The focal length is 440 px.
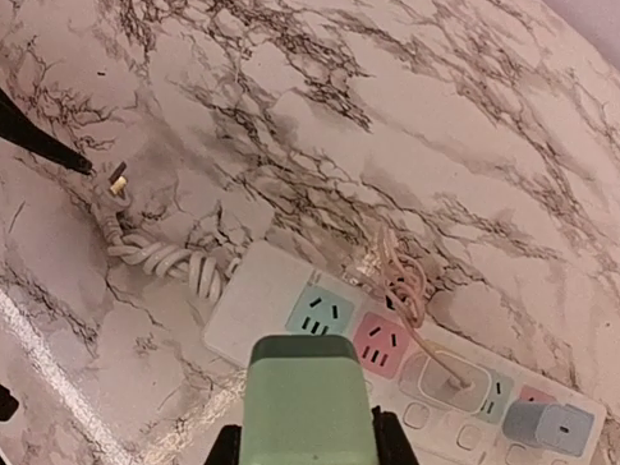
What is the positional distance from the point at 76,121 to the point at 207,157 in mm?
122

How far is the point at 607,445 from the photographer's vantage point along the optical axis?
0.952 feet

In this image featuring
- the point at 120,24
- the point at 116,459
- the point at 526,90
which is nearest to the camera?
the point at 116,459

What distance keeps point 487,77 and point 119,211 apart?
34.7 centimetres

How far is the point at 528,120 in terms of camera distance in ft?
1.226

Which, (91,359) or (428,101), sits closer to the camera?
(91,359)

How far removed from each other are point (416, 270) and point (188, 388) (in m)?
0.181

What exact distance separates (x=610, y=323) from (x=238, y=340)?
0.314m

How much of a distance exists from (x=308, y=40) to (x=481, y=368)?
1.000 feet

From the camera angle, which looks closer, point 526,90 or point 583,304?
point 583,304

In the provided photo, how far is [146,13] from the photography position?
367mm

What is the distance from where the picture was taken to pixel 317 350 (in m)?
0.100

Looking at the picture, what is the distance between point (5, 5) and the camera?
360mm

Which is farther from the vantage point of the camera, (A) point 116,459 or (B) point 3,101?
(A) point 116,459

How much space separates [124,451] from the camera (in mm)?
258

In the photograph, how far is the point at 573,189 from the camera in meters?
0.357

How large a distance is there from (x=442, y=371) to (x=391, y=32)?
303mm

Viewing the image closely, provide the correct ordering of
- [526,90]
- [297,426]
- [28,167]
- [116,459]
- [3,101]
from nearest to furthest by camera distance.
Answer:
[297,426]
[3,101]
[116,459]
[28,167]
[526,90]

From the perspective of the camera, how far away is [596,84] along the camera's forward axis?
40.4cm

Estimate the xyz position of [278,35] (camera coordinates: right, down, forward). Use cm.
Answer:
(-2.8, -17.8, 37.1)

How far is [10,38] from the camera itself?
1.137ft

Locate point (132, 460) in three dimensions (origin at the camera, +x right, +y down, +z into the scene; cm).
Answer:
(-11.9, 15.6, 25.7)

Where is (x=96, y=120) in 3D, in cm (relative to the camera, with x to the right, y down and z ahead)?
(-17.6, -9.2, 32.8)
